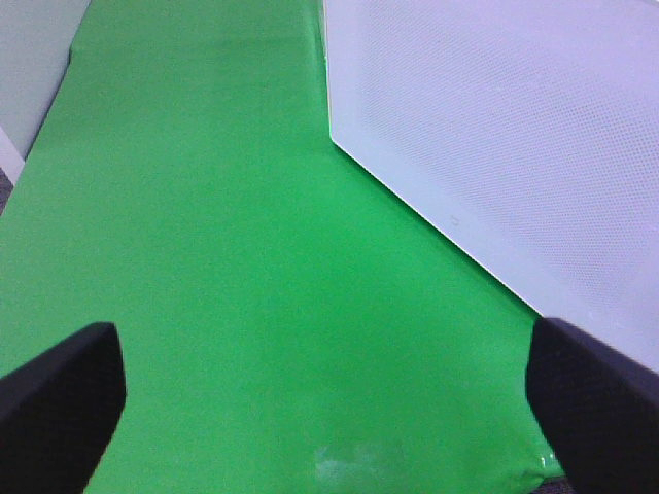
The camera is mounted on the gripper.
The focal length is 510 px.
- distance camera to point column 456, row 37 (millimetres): 345
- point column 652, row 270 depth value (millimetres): 303
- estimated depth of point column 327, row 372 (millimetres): 391
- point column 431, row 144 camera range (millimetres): 421
